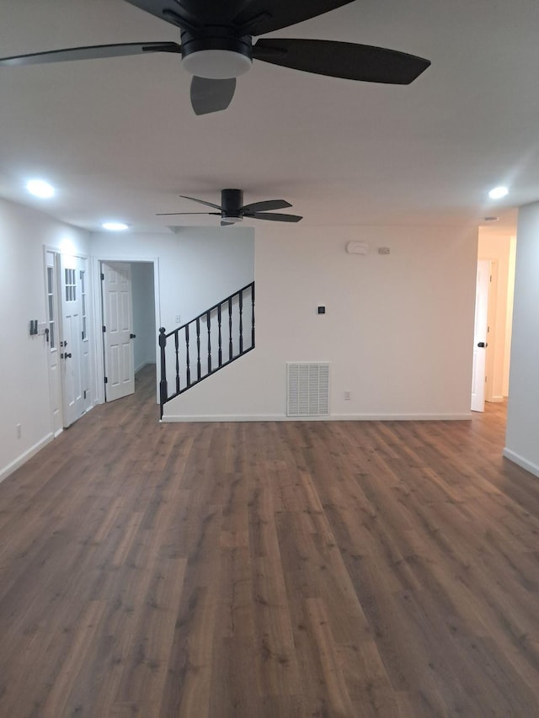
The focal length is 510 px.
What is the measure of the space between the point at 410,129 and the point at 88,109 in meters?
1.54

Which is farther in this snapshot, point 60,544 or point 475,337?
point 475,337

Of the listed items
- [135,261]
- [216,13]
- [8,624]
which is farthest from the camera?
[135,261]

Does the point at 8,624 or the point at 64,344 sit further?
the point at 64,344

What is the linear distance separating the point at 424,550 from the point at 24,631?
233 cm

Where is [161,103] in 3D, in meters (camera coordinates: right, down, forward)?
(-0.47, -1.12, 2.21)

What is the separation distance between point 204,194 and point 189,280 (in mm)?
2932

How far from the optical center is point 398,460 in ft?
16.5

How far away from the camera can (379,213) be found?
5.30 metres

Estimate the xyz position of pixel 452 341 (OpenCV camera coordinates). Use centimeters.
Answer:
(235, -23, 649)

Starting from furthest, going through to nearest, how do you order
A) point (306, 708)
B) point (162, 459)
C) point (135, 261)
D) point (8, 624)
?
point (135, 261) > point (162, 459) > point (8, 624) > point (306, 708)

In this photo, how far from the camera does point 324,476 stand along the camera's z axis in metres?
4.58

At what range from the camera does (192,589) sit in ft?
9.22

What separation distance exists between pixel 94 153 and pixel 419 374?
15.8ft

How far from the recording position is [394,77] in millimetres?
1467

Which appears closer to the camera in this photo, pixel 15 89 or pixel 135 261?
pixel 15 89

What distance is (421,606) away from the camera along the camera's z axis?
267cm

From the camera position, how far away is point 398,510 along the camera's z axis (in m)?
3.85

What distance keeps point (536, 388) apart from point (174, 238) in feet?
16.3

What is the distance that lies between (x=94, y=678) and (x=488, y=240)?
7.14 meters

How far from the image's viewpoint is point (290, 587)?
2.83 meters

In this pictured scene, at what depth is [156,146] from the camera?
9.37ft

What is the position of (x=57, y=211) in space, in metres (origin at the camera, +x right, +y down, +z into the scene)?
(-2.19, -1.52, 5.23)
